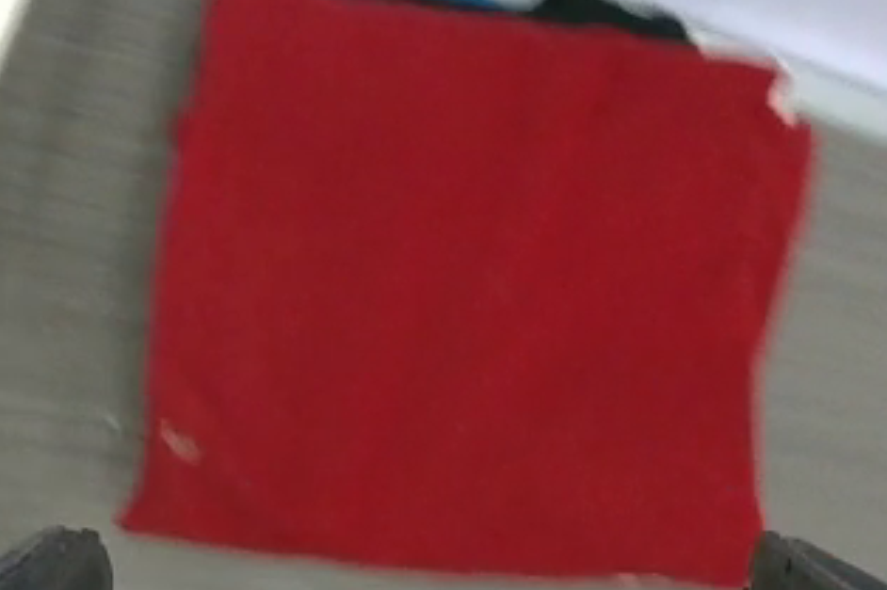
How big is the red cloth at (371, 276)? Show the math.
True size ≈ 25.3 cm
Endpoints: (159, 247), (763, 331)
Size in pixels = √((763 - 159)² + (331 - 247)²) = 610 px
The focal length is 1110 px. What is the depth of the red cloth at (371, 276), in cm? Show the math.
Distance from the camera = focal length · true size / size in pixels = 1110 · 25.3 / 610 = 46.0 cm
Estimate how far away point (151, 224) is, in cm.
45.0
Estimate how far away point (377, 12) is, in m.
0.443
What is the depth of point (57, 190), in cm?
44.0
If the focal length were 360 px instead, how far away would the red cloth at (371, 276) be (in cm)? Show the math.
Distance from the camera = focal length · true size / size in pixels = 360 · 25.3 / 610 = 14.9 cm
